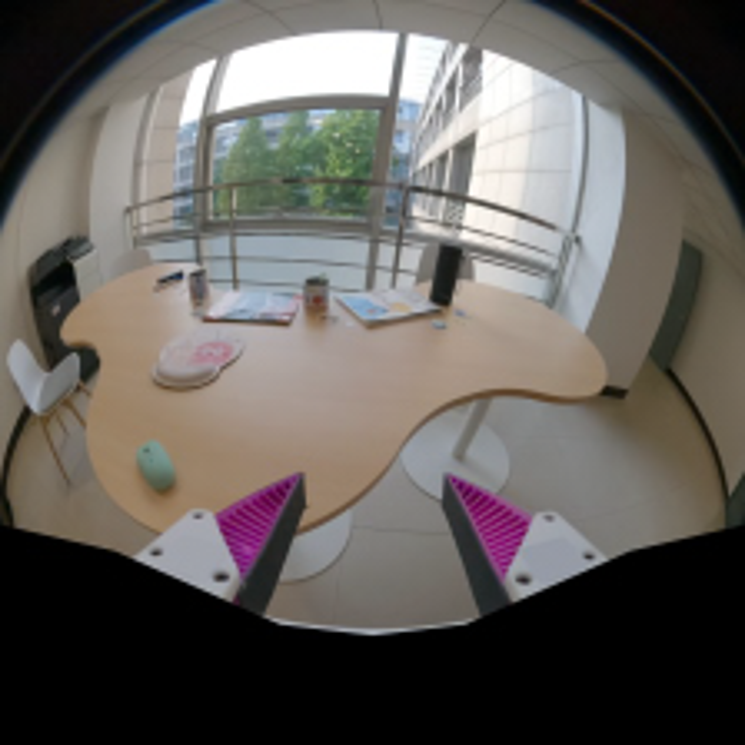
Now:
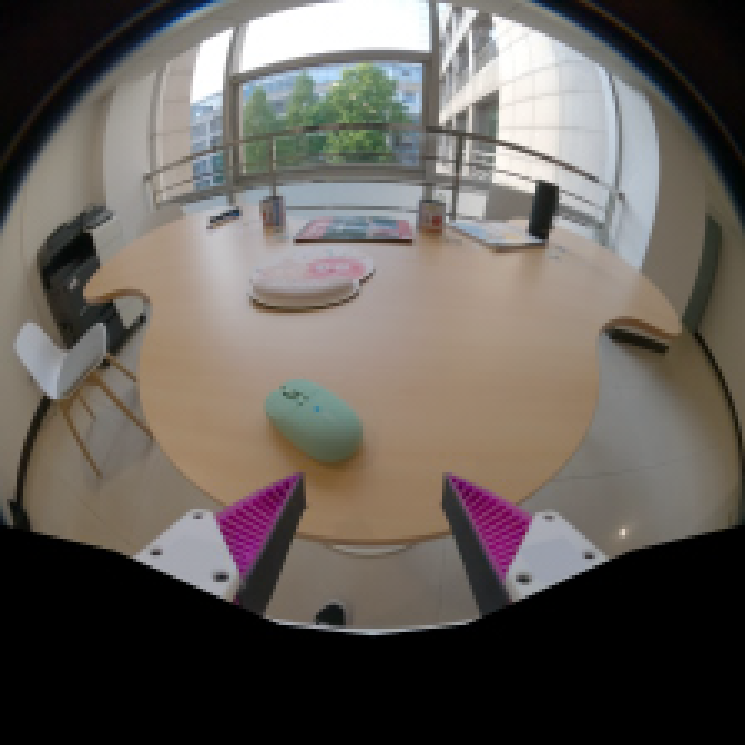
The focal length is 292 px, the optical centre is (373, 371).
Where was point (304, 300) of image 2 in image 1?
[180, 382]
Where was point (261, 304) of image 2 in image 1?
[157, 382]
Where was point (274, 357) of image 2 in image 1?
[152, 423]
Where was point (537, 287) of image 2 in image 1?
[382, 367]
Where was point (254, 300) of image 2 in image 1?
[154, 379]
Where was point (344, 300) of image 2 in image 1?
[206, 383]
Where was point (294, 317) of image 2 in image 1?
[172, 394]
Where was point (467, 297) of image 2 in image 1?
[298, 382]
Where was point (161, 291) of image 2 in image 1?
[109, 353]
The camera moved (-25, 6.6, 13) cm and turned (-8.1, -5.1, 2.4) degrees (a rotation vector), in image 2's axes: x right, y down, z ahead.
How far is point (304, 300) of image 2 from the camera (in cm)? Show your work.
Same point in image 1: (180, 382)
Lens distortion: too large to triangulate
Estimated depth ≈ 40.7 cm
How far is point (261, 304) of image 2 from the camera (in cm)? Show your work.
Same point in image 1: (157, 382)
Lens distortion: too large to triangulate
Estimated depth ≈ 41.8 cm
